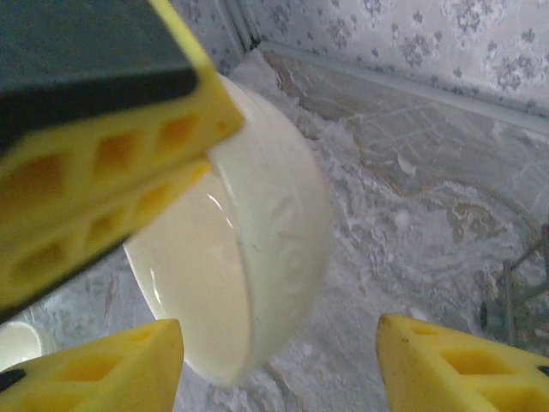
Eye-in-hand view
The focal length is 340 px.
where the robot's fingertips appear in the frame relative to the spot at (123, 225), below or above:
below
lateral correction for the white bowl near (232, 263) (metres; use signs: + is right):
-0.021
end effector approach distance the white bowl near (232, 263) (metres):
0.062
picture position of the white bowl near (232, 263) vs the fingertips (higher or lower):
higher
